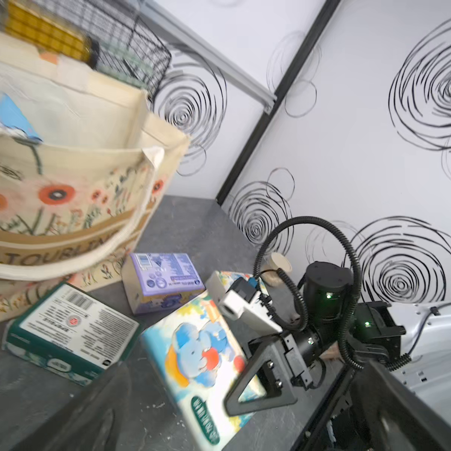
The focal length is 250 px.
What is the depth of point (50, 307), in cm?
34.0
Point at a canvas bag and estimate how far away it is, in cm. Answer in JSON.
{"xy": [69, 199], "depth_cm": 26.2}
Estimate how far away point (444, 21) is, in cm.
63.2
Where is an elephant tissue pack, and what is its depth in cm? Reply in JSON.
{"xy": [192, 346], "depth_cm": 28.1}
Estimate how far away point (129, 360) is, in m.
0.404
